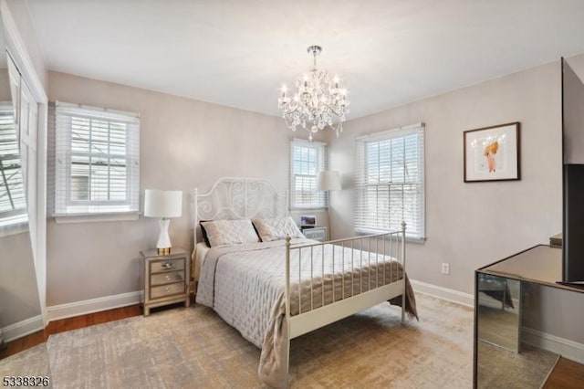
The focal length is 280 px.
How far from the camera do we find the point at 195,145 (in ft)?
12.1

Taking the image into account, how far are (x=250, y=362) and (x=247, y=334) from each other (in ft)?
0.63

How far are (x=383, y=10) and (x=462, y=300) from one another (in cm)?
310

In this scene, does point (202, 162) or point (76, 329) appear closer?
point (76, 329)

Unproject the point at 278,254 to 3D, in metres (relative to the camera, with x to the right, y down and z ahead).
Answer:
(-0.14, 0.62, 2.90)

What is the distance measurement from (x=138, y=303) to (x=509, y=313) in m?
3.48

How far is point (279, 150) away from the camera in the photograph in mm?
4461

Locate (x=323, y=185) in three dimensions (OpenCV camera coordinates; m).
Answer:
(0.49, -0.14, 4.36)

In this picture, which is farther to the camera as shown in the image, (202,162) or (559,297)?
(202,162)

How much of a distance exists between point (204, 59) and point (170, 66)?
1.34 feet

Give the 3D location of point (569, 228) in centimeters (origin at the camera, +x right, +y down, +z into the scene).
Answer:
(81, 10, 81)

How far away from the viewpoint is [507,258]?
123 centimetres

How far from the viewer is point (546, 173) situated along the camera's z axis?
2660 millimetres

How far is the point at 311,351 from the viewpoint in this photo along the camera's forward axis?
2258 millimetres

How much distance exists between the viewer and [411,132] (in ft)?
12.2

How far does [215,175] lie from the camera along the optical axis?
3830 mm

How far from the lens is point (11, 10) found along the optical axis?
5.29 ft

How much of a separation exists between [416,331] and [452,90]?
8.87 feet

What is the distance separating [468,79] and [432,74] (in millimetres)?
470

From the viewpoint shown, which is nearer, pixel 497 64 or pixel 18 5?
pixel 18 5

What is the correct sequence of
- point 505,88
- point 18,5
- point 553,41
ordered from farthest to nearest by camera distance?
point 505,88 > point 553,41 > point 18,5

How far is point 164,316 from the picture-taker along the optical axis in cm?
291

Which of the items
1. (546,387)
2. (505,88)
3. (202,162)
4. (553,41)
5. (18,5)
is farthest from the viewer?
(202,162)
